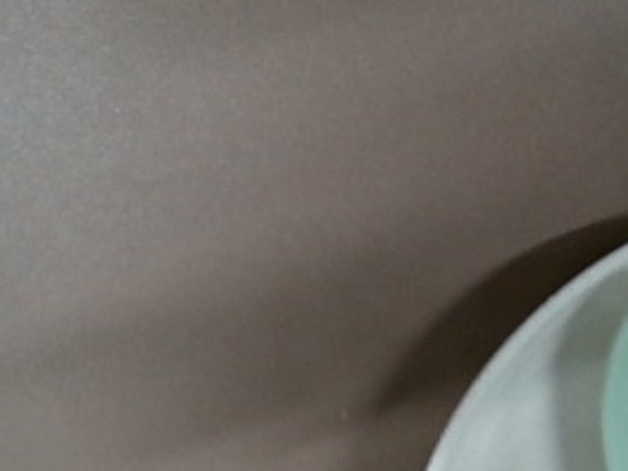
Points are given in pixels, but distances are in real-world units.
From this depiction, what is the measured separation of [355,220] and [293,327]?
0.097 feet

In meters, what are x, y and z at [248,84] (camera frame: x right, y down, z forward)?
(-0.014, -0.033, 0.211)

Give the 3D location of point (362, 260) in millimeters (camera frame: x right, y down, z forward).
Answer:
(12, 6, 220)

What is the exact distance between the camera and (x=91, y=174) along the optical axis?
214 millimetres

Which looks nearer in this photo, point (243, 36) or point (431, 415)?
point (243, 36)

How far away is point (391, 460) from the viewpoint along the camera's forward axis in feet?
0.76

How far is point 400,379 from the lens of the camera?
22.7cm

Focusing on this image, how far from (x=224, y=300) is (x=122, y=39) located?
6.1 centimetres

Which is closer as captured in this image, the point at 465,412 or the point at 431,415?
the point at 465,412

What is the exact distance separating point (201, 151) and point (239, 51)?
0.02 meters

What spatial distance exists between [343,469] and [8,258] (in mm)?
92

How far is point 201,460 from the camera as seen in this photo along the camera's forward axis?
0.749 ft

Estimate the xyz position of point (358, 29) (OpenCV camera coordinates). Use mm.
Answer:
(10, -45, 209)

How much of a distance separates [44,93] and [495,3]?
10.0 centimetres

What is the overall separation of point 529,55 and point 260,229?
0.07 meters

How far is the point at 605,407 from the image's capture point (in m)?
0.21

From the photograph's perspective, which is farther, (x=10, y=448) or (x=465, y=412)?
(x=10, y=448)

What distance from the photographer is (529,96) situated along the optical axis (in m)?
0.21

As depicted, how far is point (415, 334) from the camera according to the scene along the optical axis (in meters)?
0.23

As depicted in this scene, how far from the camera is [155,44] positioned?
20.8cm

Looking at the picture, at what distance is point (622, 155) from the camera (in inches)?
8.56
